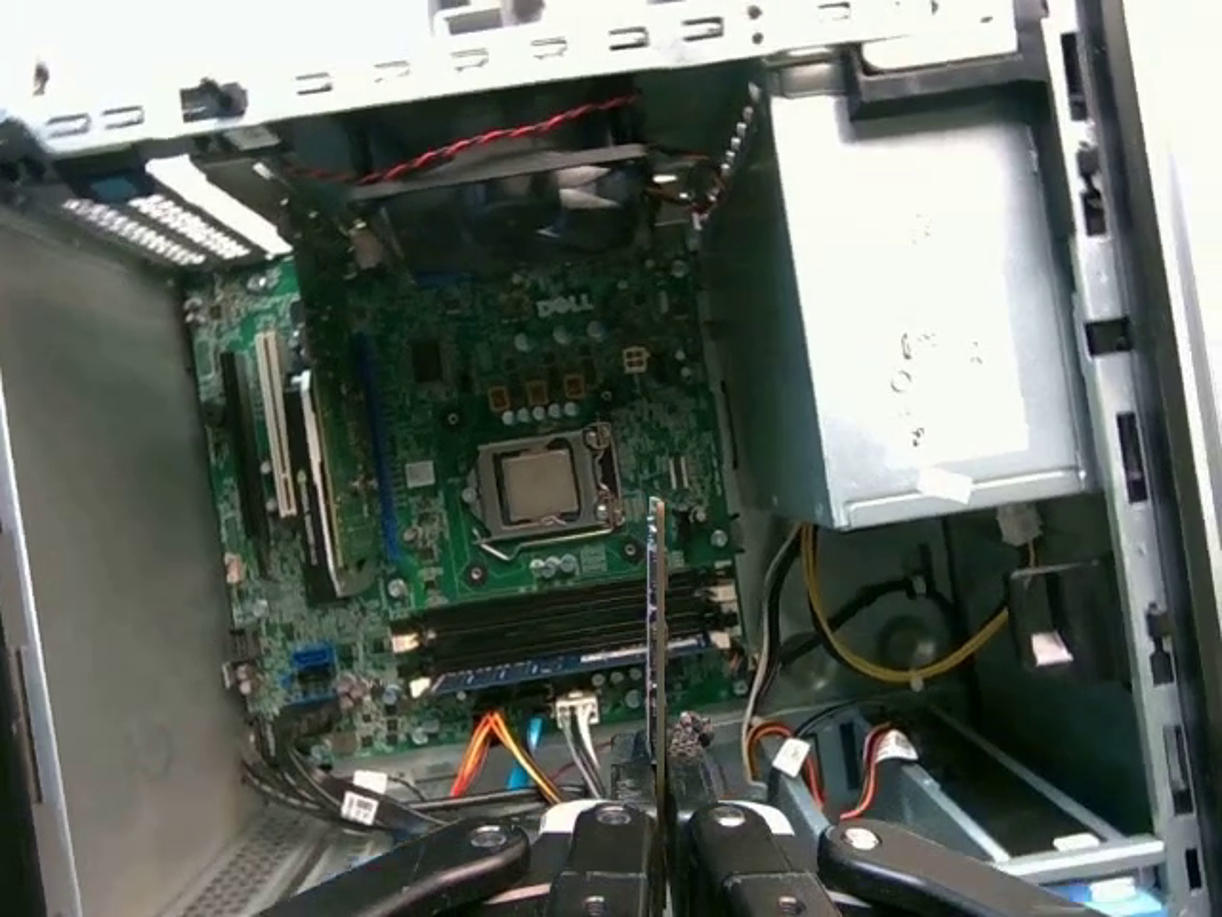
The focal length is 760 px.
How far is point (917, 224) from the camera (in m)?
0.23
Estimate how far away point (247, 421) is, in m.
0.36
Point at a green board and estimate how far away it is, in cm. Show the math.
Pixel: (545, 352)
Edge pixels: (220, 521), (718, 447)
Size in pixels = sqrt((718 - 220)^2 + (521 - 447)^2) = 503 px
Real size ≈ 24.3 cm
Depth = focal length * real size / size in pixels = 760 * 24.3 / 503 = 36.7 cm
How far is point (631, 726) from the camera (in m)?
0.36
